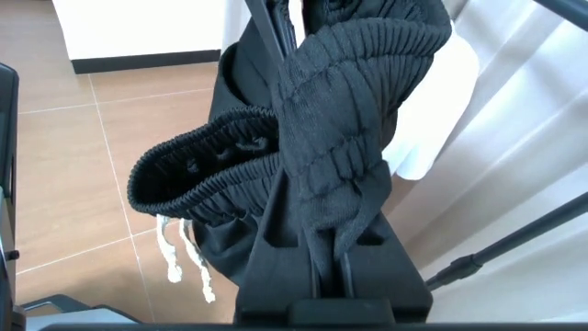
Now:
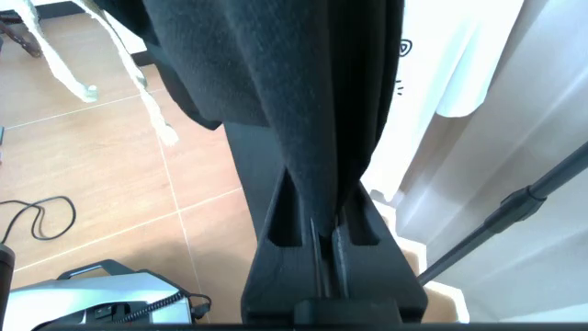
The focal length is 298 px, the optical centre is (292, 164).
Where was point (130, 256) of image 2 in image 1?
[74, 287]
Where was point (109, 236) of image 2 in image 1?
[48, 264]
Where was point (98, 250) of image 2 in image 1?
[34, 280]
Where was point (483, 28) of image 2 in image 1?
[440, 124]
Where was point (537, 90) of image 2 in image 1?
[468, 167]
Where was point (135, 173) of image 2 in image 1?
[82, 192]
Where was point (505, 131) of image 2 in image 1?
[443, 192]
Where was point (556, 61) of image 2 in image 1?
[482, 150]
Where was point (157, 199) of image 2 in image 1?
[107, 223]
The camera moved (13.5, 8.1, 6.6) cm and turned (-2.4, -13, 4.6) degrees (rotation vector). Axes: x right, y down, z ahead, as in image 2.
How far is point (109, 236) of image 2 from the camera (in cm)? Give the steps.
Match in image 1: (48, 264)
Lens distortion: small
Without the rotation = (48, 264) rotated by (2.4, 13, -4.6) degrees = (153, 252)
Disparity in x = 153 - 109 = 44 px
Pixels from centre = 153 - 292 = -139 px
Depth = (focal length * move right - pixels from centre * move ahead) / disparity = (298 * 13.5 - (-139) * 6.6) / 44 = (4023 - (-917.4)) / 44 = 4940.4 / 44 = 112.3 cm
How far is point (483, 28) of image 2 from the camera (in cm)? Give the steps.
Match in image 1: (440, 124)
Lens distortion: small
Without the rotation = (440, 124) rotated by (2.4, 13, -4.6) degrees = (533, 87)
Disparity in y = 87 - 28 = 59 px
Pixels from centre = 87 - 164 = -77 px
Depth = (focal length * move down - pixels from centre * move ahead) / disparity = (298 * 8.1 - (-77) * 6.6) / 59 = (2413.8 - (-508.2)) / 59 = 2922 / 59 = 49.5 cm
